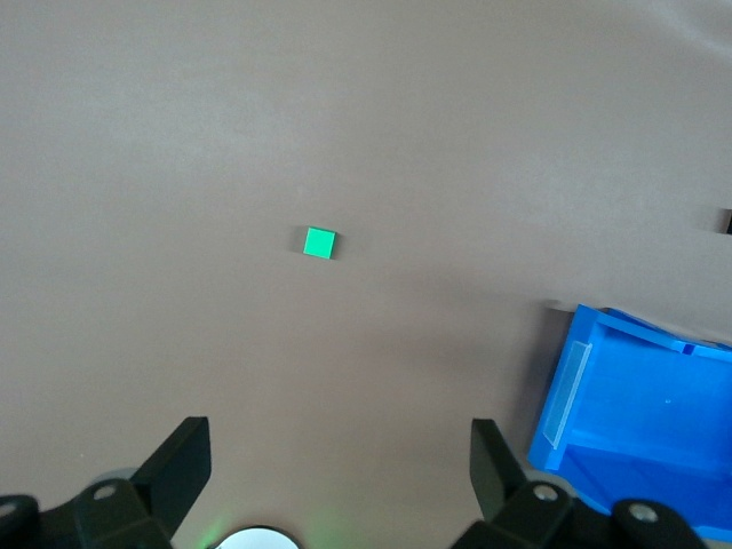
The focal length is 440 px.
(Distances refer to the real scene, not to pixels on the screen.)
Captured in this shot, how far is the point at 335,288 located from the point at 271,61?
1.015 feet

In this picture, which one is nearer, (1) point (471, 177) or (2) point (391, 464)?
(1) point (471, 177)

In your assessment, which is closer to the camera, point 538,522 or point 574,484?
point 538,522

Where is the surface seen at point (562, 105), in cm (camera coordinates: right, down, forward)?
(26.0, -23.3, 59.1)

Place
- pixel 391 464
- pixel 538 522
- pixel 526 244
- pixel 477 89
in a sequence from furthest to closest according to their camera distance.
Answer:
1. pixel 391 464
2. pixel 526 244
3. pixel 477 89
4. pixel 538 522

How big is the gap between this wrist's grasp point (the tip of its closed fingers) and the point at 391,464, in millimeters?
558

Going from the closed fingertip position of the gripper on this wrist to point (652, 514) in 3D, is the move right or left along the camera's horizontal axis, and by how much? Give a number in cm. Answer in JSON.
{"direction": "right", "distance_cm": 7.2}

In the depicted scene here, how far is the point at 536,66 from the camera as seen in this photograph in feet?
1.906

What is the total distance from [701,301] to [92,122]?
88.8cm

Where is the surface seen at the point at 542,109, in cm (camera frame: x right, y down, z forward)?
(23.3, -22.8, 59.1)

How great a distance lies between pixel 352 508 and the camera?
68.4 cm

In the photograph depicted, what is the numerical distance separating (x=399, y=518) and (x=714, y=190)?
671 mm

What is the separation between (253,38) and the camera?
559mm

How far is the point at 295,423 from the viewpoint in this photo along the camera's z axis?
0.655 metres

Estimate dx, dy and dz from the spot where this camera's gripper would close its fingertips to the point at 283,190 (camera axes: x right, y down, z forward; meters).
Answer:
(-0.105, -0.182, 0.434)

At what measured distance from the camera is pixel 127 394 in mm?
637

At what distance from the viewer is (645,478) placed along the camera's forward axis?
0.643 meters

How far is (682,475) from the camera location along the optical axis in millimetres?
677

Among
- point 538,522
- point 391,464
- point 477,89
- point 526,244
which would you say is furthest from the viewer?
point 391,464

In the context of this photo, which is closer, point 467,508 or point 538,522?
point 538,522

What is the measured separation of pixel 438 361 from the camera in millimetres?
649

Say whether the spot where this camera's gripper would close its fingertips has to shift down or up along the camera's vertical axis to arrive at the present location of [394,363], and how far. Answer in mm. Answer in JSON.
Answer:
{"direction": "down", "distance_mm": 60}

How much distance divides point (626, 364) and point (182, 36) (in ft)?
2.505

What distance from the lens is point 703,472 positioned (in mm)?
693

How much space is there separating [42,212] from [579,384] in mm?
751

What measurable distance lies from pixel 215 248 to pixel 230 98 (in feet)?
0.649

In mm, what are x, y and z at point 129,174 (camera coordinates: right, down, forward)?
(-317, -139, 583)
